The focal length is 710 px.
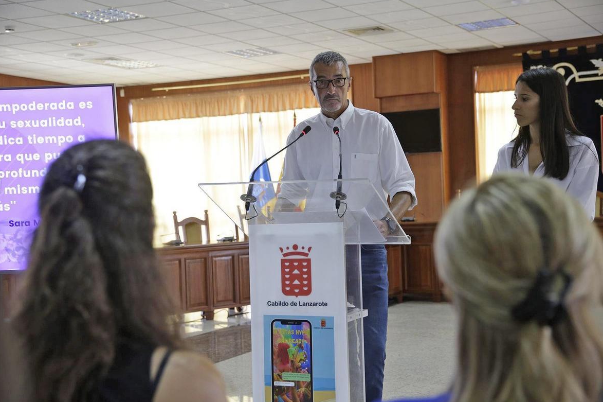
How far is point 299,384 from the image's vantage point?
8.42 feet

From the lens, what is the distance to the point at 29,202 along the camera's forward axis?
3.73 meters

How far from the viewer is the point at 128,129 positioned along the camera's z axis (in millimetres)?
12692

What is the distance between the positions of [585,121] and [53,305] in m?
8.85

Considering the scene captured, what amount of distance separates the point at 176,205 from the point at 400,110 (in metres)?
4.38

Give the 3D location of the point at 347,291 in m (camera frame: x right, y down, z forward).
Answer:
(0.17, 0.33, 2.59)

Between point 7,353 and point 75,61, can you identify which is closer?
point 7,353

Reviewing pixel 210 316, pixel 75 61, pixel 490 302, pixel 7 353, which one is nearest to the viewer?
pixel 490 302

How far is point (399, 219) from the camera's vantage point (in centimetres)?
293

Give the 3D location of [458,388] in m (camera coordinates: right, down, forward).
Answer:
(0.20, 0.24, 0.90)

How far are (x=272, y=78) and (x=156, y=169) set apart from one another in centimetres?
269

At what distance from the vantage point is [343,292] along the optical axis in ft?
8.16

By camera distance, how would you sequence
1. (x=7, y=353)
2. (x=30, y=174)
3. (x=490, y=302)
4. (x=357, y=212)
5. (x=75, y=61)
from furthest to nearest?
(x=75, y=61) > (x=30, y=174) > (x=357, y=212) > (x=7, y=353) > (x=490, y=302)

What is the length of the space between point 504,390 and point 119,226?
0.60m

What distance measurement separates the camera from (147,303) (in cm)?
112

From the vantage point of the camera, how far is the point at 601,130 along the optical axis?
885 cm

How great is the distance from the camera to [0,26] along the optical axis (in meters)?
7.81

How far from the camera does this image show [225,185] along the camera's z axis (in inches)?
102

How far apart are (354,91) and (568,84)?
10.7 ft

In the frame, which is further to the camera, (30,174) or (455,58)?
(455,58)

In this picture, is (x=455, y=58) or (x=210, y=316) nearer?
(x=210, y=316)

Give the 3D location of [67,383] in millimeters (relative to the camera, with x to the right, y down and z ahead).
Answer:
(-354, 275, 1073)

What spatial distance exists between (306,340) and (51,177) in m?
1.59
